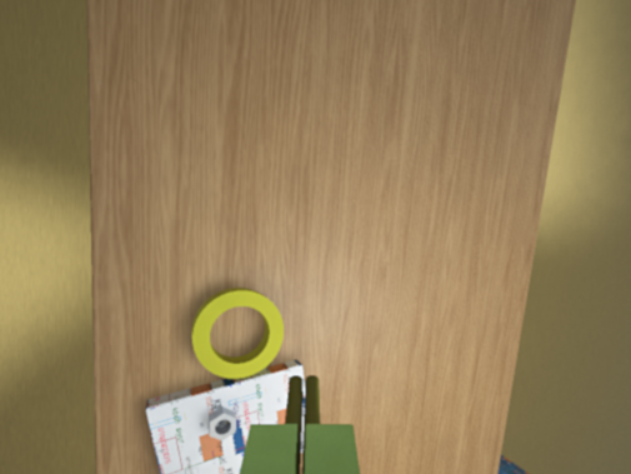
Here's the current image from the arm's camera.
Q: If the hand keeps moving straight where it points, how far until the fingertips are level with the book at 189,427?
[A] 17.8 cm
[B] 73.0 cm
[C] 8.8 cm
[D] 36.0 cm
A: A
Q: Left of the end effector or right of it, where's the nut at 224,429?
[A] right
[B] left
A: B
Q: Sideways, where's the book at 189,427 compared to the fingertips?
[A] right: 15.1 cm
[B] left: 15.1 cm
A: B
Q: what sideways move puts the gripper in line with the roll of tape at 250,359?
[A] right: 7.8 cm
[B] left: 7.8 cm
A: B
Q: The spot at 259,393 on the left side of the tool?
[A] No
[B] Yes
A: B
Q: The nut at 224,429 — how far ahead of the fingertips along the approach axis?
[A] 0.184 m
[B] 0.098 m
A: A
